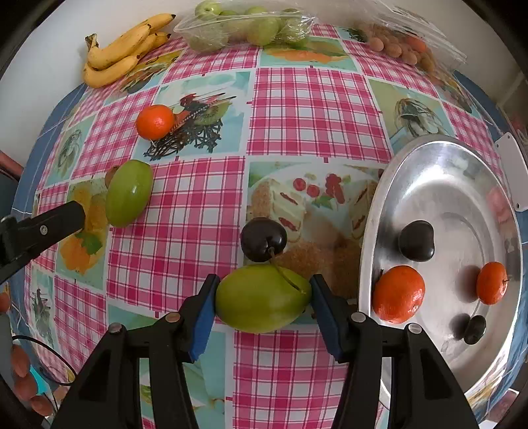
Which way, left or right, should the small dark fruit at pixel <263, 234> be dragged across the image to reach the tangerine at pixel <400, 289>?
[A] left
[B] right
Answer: [B] right
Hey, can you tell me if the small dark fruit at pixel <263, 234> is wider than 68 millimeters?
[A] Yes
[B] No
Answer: [B] No
